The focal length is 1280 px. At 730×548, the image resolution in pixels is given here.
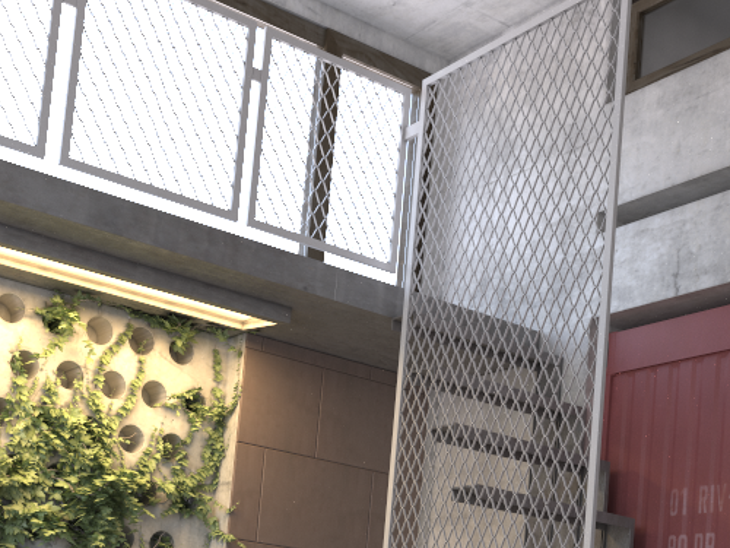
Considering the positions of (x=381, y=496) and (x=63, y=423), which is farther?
(x=381, y=496)

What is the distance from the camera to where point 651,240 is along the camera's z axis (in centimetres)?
641

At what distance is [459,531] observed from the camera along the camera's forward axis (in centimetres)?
700

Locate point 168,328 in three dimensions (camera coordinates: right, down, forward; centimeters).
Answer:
(-99, 27, 660)

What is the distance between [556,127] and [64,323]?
2853 millimetres

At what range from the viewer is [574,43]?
24.0 ft

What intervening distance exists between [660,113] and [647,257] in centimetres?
73

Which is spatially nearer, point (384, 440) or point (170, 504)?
point (170, 504)

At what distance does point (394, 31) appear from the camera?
8.01 metres

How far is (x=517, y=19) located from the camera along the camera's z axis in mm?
7763

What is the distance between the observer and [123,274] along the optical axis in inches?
230

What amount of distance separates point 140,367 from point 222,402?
0.49 meters

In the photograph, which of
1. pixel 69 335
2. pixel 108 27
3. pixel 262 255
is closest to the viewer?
pixel 262 255

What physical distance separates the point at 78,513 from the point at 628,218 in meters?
3.17

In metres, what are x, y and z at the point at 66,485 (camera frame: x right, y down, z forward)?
(-1.43, 1.00, 6.09)

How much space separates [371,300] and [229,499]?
1.27m

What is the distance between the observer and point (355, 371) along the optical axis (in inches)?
281

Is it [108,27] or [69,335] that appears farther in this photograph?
[108,27]

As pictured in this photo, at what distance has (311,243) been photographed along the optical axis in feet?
20.1

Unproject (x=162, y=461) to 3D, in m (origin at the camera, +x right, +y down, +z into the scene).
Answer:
(-1.04, 0.94, 6.53)

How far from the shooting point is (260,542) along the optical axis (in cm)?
655

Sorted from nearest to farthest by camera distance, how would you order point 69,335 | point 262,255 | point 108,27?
point 262,255, point 69,335, point 108,27

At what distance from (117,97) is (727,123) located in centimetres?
301
